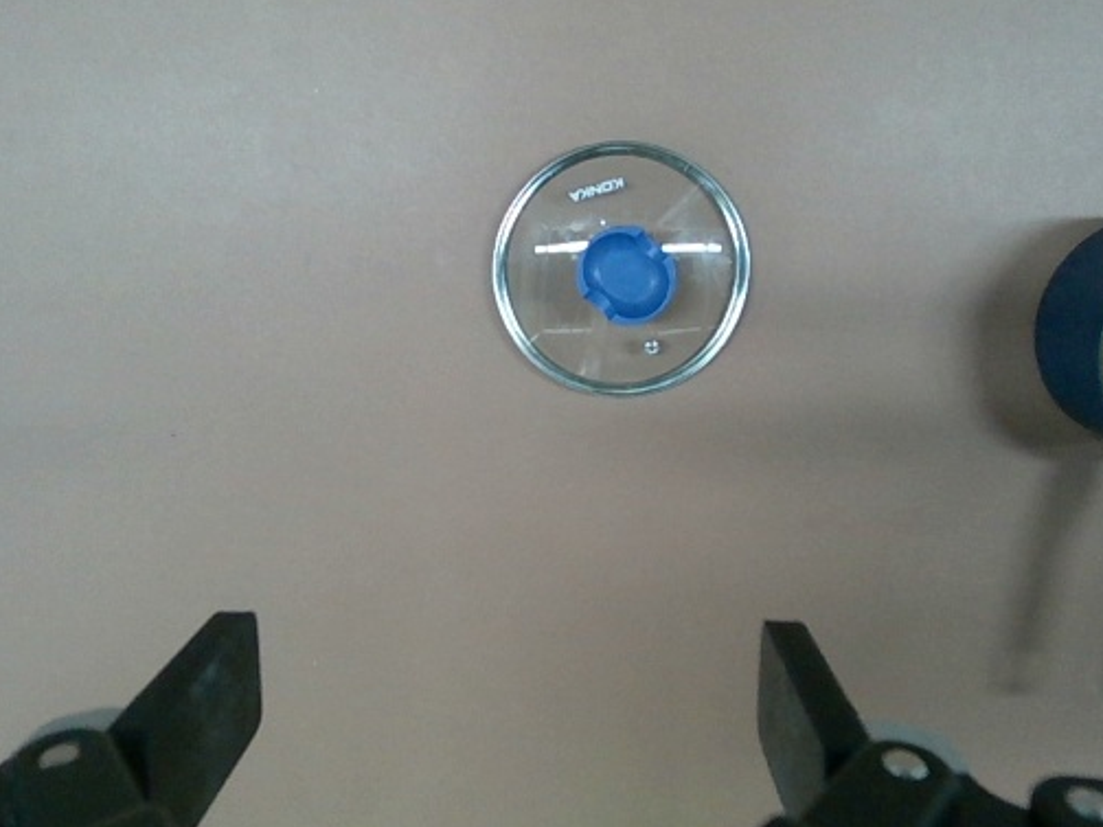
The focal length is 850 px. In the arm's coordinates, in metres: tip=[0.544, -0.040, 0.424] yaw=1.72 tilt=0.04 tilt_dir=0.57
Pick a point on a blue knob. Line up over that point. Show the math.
Blue knob: pixel (628, 277)
Going straight down, the gripper lands at: (539, 360)
Offset right in the image ≈ 0.056 m
Offset up in the image ≈ 0.058 m
Image right, in the arm's axes = (cos(yaw), sin(yaw)) = (cos(1.72), sin(1.72)) = (-0.149, 0.989)
Image up, in the arm's axes = (-sin(yaw), cos(yaw)) = (-0.989, -0.149)
Move = offset right × image right + offset up × image up = 0.056 × (-0.149, 0.989) + 0.058 × (-0.989, -0.149) = (-0.066, 0.047) m
Goal = tip + move = (0.544, -0.040) + (-0.066, 0.047) = (0.478, 0.007) m
Length of the move = √((-0.066)² + 0.047²) = 0.081 m
Lined up already (within 0.02 m)? 0.081 ≥ 0.02, so no
